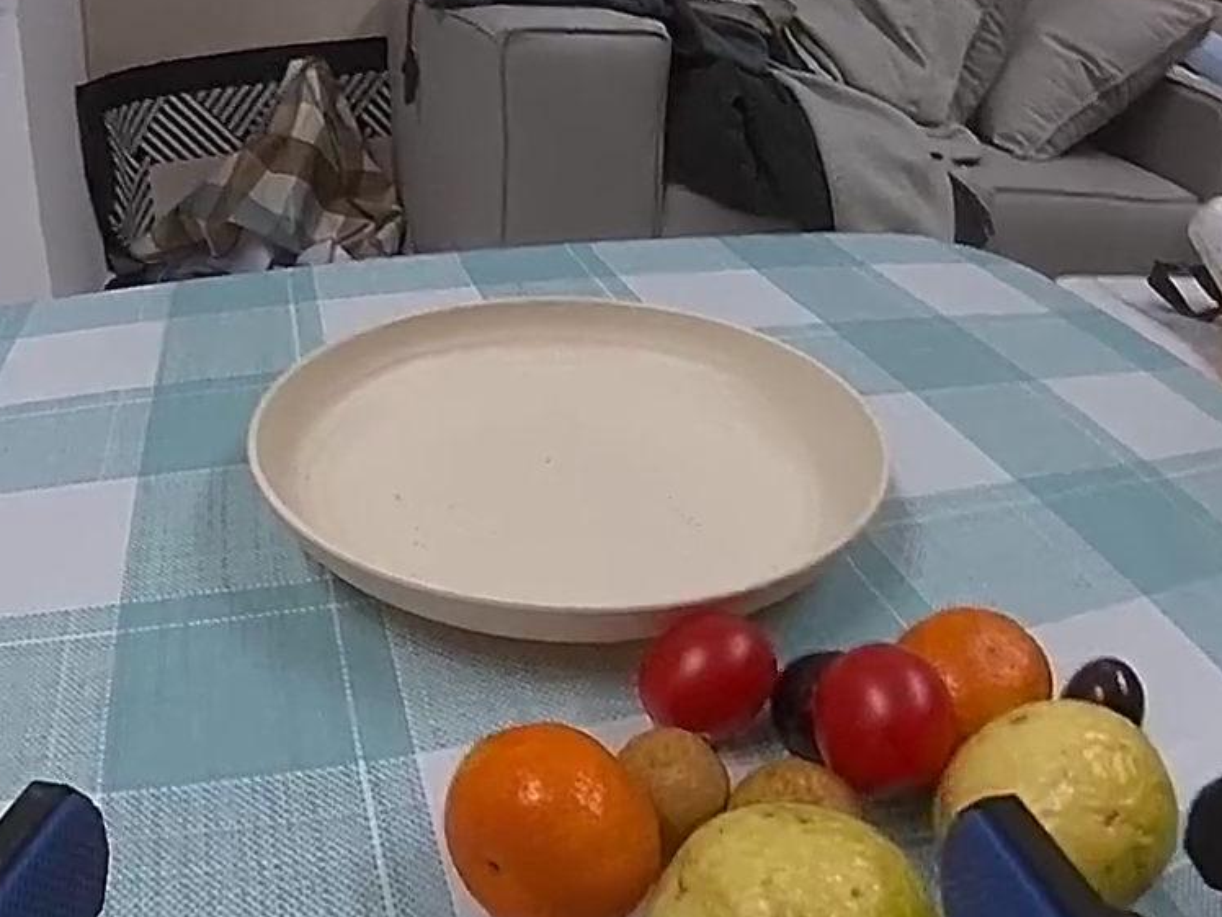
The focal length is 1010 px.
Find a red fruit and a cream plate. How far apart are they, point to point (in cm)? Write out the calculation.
Red fruit: pixel (708, 677), depth: about 21.6 cm
Cream plate: pixel (562, 471), depth: about 32.7 cm
Difference in the image plane: about 5.6 cm
Depth difference = 32.7 - 21.6 = 11.1 cm
Total distance = sqrt(difference in the image plane^2 + depth difference^2) = sqrt(5.6^2 + 11.1^2) = 12.4 cm
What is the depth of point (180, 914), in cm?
18.4
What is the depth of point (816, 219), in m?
1.072
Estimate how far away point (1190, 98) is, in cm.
127.3
